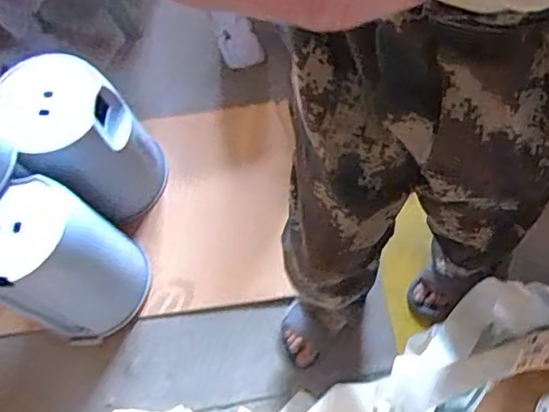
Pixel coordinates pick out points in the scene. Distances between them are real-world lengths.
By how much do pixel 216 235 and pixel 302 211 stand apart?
0.80 m

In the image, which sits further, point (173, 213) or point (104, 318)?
point (173, 213)

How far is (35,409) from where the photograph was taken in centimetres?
156.6

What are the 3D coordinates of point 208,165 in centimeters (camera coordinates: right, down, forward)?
(-16.7, -10.8, 157.3)

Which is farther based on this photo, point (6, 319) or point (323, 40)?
point (6, 319)

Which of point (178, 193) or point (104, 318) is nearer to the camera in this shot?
point (104, 318)

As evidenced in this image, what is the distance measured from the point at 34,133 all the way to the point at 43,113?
0.164ft

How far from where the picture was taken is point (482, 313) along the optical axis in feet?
3.86

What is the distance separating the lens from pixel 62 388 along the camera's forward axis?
1.62 meters

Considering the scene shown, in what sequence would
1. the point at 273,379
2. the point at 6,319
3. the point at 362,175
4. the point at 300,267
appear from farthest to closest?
the point at 6,319
the point at 273,379
the point at 300,267
the point at 362,175

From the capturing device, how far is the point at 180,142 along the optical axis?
157.8 cm

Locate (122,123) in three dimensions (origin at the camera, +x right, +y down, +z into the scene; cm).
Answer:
(-32.5, -18.0, 133.0)

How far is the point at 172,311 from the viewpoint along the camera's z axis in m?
1.42

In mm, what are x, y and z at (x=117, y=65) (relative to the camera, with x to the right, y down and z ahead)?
(-463, -426, 1841)

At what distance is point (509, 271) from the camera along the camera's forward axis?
4.085 ft

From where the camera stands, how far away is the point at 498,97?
0.50 m

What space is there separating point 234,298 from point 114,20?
0.95m

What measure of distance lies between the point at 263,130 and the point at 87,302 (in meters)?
0.63

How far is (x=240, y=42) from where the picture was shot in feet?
4.96

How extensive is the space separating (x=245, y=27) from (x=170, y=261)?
62.1 cm

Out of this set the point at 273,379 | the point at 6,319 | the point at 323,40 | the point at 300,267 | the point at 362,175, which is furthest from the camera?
the point at 6,319

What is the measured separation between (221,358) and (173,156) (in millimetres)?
552

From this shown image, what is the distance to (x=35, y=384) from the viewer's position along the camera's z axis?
1.56 metres
